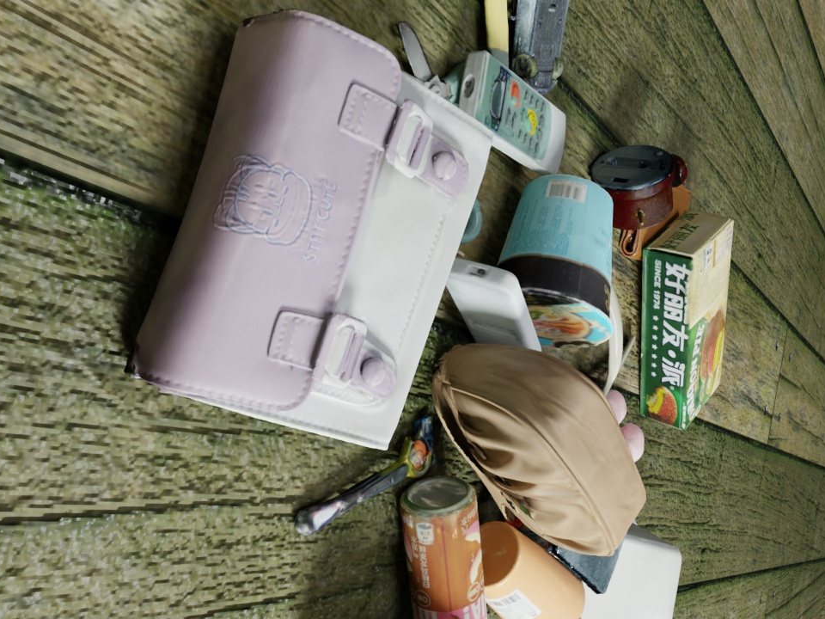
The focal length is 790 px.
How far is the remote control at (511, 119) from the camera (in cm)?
61.6
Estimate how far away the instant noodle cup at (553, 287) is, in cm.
65.7
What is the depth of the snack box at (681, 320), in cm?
93.1
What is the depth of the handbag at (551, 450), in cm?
61.5
